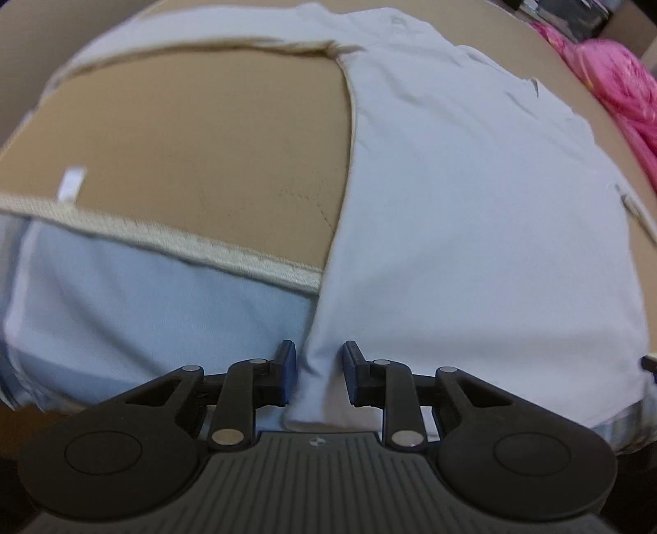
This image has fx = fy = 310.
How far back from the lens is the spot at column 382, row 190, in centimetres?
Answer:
About 19.0 centimetres.
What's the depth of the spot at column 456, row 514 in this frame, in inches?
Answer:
Somewhere near 1.5 inches.
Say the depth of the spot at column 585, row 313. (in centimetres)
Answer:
It's roughly 18.7 centimetres from the lens.
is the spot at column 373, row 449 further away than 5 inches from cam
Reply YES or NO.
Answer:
NO
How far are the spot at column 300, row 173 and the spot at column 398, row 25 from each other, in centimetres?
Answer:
Approximately 32.1 centimetres.
